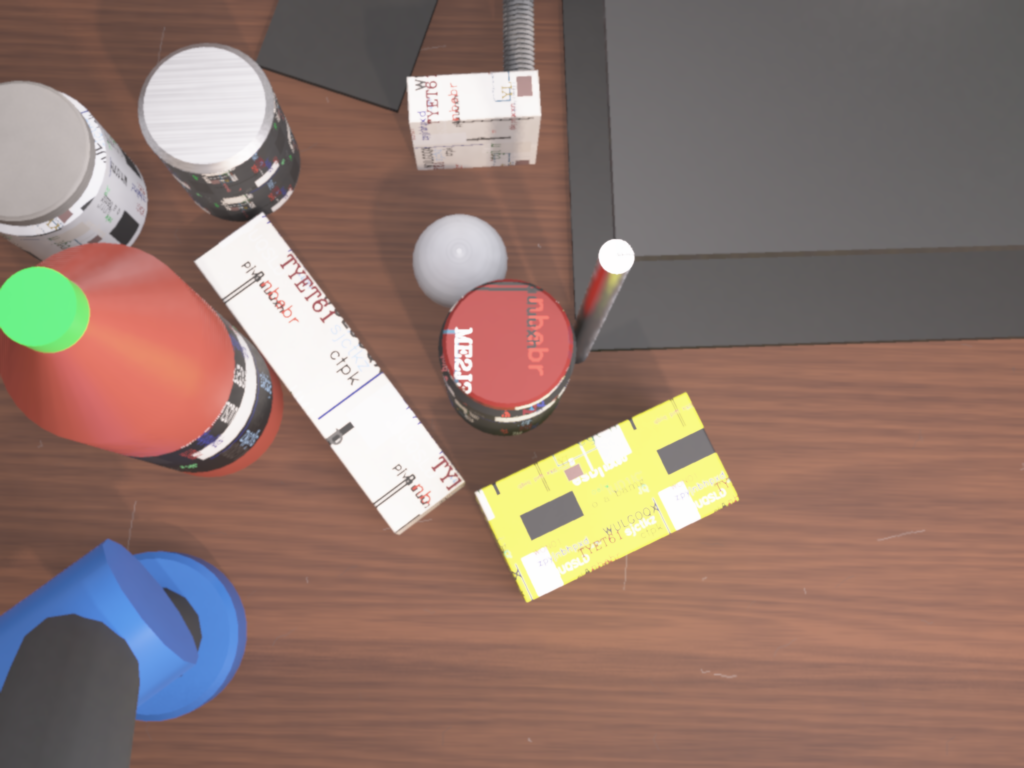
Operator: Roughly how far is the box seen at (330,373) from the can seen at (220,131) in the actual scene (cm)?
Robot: 15.2
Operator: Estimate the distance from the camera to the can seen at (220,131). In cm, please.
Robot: 70.5
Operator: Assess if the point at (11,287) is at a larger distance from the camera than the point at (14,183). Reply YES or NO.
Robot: NO
